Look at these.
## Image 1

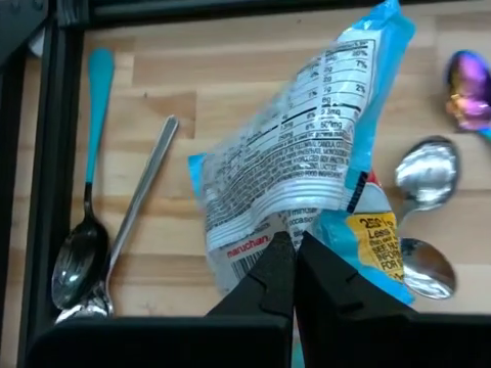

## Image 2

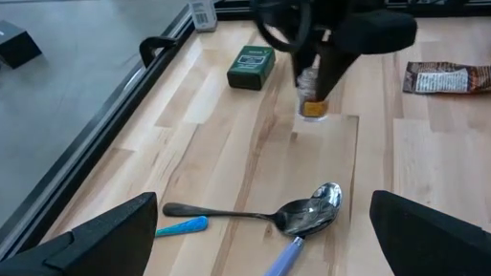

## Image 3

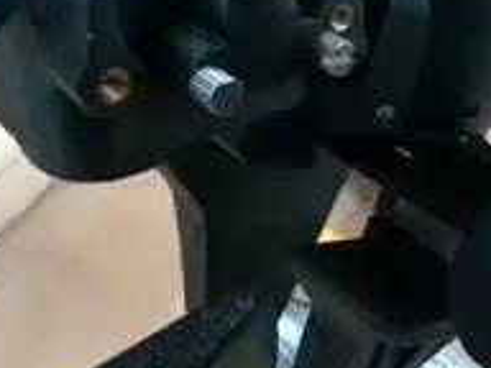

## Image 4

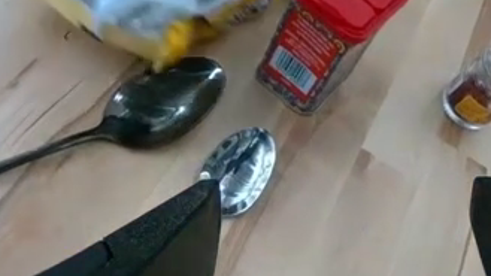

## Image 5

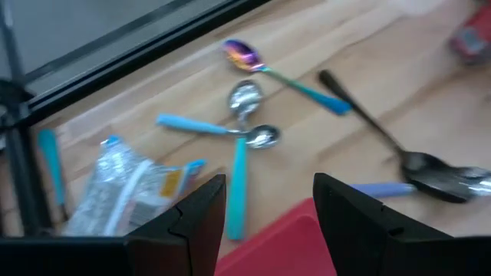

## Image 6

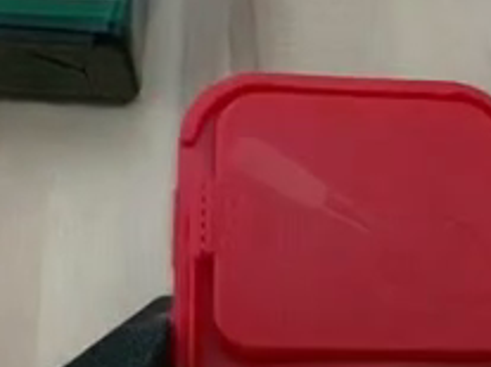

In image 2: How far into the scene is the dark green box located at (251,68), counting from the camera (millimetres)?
506 millimetres.
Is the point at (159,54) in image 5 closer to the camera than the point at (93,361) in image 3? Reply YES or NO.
NO.
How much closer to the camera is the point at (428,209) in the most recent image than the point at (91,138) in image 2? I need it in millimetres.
375 millimetres.
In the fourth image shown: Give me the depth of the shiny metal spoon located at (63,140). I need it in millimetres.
257 millimetres.
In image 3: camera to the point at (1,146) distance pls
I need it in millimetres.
297 millimetres.
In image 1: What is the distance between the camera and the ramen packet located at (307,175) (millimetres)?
105 millimetres.
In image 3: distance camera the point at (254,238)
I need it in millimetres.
198 millimetres.
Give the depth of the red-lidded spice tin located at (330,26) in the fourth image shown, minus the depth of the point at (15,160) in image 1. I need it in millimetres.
-45 millimetres.
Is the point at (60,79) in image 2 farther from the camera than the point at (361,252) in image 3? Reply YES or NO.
YES.
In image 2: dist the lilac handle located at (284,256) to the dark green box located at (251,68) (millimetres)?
305 millimetres.
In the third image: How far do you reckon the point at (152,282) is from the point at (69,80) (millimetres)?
176 millimetres.
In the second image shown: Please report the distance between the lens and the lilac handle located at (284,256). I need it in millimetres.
311 millimetres.
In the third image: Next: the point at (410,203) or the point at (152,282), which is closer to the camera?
The point at (410,203).
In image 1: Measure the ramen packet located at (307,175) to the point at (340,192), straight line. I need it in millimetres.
12 millimetres.
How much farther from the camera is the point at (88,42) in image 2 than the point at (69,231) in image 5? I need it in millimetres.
2514 millimetres.
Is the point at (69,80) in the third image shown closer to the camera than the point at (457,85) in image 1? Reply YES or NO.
YES.
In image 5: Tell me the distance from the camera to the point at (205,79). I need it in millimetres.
332 millimetres.
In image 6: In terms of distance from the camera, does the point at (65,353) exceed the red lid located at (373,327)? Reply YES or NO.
YES.
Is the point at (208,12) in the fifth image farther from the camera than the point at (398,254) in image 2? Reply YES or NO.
YES.
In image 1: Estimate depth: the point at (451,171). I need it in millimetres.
214 millimetres.
